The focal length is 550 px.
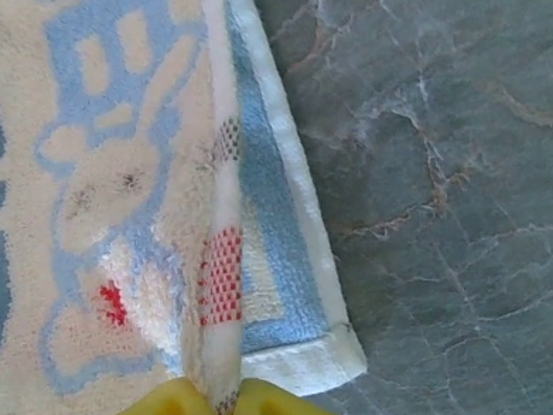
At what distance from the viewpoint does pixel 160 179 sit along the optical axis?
0.432ft

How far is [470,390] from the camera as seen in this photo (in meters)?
0.14

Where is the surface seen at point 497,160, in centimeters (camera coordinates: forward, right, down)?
(13.5, 5.2, -1.1)

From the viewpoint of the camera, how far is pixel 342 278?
147 millimetres

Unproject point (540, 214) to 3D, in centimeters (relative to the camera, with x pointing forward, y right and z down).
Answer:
(13.5, 6.2, 0.2)

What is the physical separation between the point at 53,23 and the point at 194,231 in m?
0.07

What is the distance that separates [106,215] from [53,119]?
1.24 inches

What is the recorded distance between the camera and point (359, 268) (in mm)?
146

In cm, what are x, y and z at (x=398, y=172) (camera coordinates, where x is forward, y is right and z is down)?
(14.0, 3.0, -0.9)

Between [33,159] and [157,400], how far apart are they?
90 mm

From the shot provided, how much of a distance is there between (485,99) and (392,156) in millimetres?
25

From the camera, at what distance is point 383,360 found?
148 mm

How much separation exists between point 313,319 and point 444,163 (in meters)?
0.05

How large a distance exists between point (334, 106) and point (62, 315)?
8.8 cm

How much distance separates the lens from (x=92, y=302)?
5.37 inches

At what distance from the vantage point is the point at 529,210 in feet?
0.44

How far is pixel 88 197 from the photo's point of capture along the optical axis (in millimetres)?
139

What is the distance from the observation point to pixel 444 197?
0.14 meters
